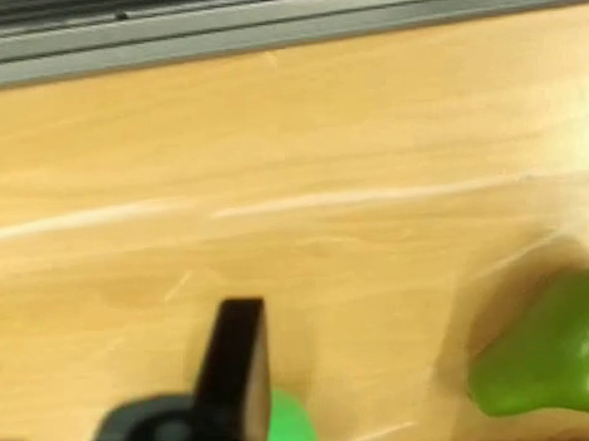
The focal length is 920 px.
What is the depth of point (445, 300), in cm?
42.8
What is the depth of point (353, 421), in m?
0.442
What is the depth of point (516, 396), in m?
0.421
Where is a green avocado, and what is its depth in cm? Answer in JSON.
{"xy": [578, 358], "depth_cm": 40.3}
